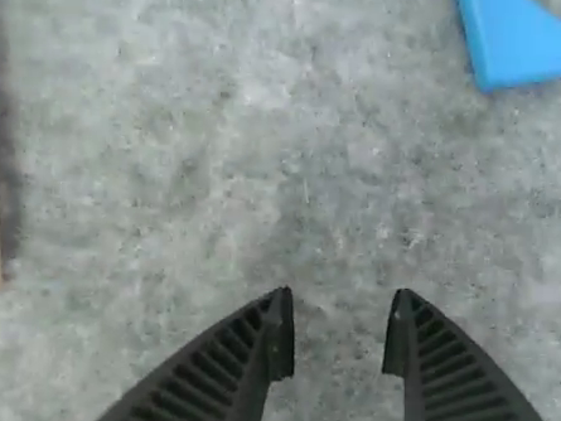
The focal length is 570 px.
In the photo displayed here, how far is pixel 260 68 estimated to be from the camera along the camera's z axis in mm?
145

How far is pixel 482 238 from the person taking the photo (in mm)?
145

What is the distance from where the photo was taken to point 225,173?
0.468 feet

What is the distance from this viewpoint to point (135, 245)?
0.461 ft

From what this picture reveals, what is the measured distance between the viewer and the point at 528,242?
0.146 metres

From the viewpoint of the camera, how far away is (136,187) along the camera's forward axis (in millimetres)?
142

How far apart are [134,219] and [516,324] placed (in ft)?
0.326

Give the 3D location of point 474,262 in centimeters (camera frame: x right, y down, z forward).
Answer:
(5.0, 1.3, 14.4)

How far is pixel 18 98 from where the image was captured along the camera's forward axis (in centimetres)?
14.3

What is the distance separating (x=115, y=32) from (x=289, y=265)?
72mm

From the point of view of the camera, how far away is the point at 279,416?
0.455ft

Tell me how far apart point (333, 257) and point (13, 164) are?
0.263 feet

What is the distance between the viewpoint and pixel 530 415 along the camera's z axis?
0.290ft

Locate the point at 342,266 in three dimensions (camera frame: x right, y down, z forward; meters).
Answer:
(0.015, 0.014, 0.142)

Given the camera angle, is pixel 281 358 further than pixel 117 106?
No

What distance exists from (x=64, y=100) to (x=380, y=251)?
3.38 inches

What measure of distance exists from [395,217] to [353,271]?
1.7cm

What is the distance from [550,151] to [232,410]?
0.107 meters

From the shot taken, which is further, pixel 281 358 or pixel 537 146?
pixel 537 146

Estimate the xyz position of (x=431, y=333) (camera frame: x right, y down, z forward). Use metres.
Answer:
(0.031, 0.025, 0.114)

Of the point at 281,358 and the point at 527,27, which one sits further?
the point at 527,27
